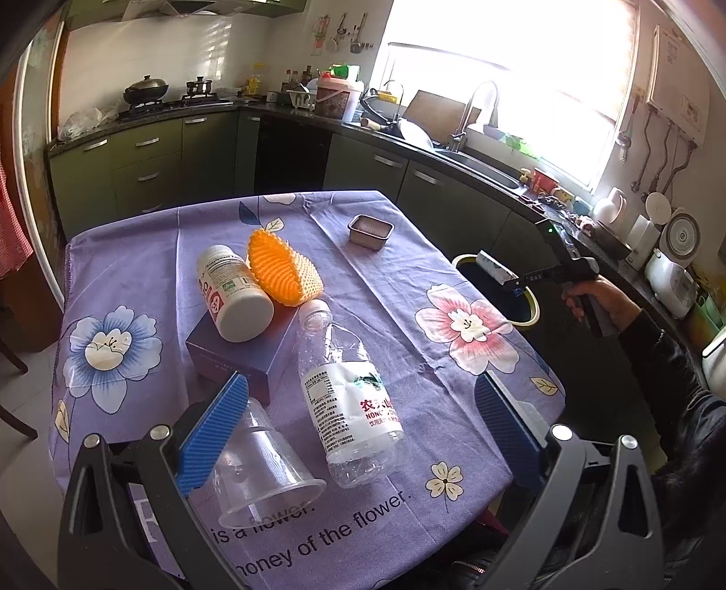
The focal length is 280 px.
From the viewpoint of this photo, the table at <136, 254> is 32 cm away.
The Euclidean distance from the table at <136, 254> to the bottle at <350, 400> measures 38 cm.
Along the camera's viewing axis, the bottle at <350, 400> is 19 cm out.
